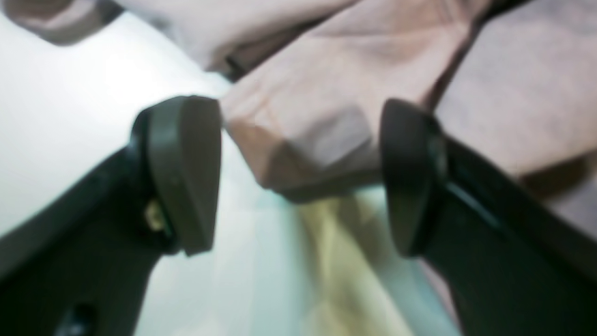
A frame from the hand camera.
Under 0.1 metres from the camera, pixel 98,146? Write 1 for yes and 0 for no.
0
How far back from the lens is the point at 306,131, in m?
0.13
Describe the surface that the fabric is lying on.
The fabric lies on a pale, smooth-looking surface.
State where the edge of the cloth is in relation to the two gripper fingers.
Between the gripper fingers
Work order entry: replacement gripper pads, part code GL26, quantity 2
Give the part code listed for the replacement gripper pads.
The part code for the replacement gripper pads is GL26.
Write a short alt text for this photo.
Two dark gripper fingers reach toward a crumpled pinkish-brown cloth on a pale surface.
